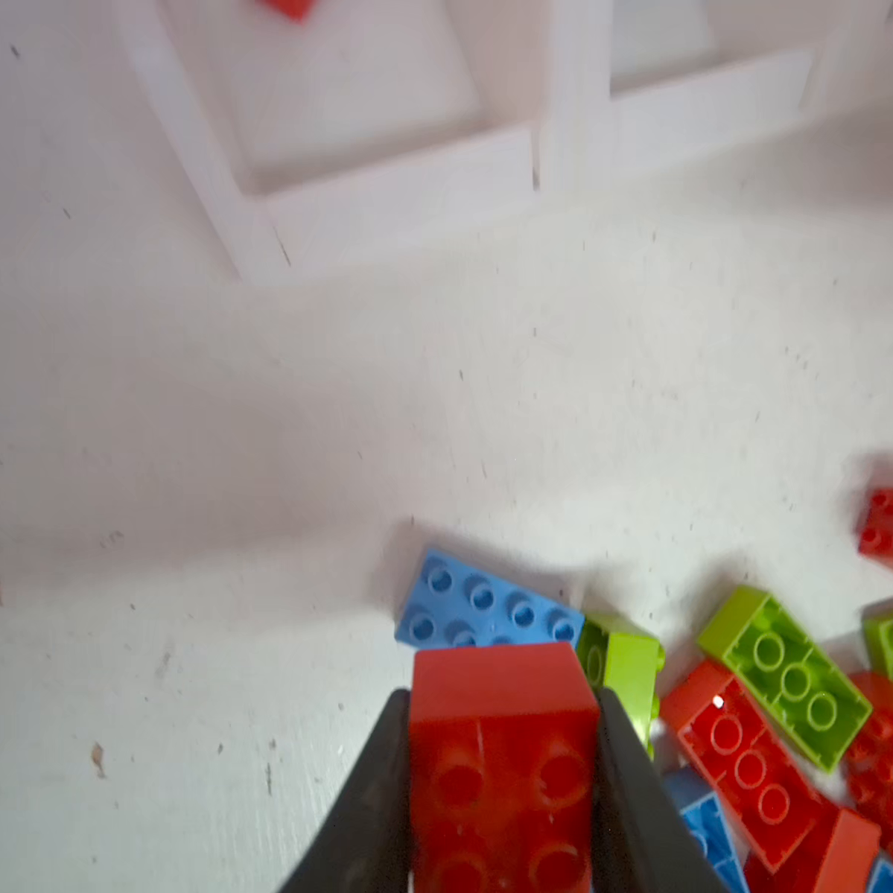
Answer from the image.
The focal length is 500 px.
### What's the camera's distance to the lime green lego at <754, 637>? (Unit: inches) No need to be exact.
8 in

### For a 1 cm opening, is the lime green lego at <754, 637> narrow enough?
No

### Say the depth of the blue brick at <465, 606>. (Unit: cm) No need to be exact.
18 cm

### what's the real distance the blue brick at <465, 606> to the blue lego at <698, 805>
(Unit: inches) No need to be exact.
4 in

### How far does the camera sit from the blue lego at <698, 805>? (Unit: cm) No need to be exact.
19 cm

